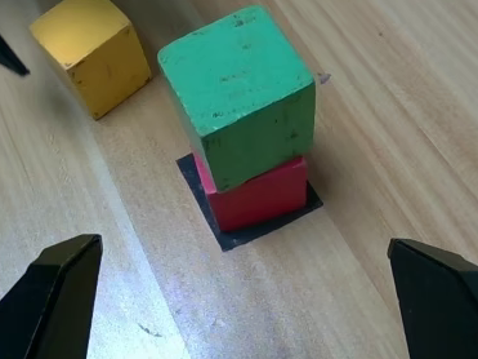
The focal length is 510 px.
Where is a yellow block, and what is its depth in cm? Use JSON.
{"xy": [85, 32], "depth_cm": 23.6}
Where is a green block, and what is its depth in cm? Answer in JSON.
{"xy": [242, 87], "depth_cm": 16.2}
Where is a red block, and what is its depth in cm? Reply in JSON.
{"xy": [277, 191], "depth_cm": 20.5}
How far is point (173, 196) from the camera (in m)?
0.239
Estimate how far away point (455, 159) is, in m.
0.221
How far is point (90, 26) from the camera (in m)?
0.237
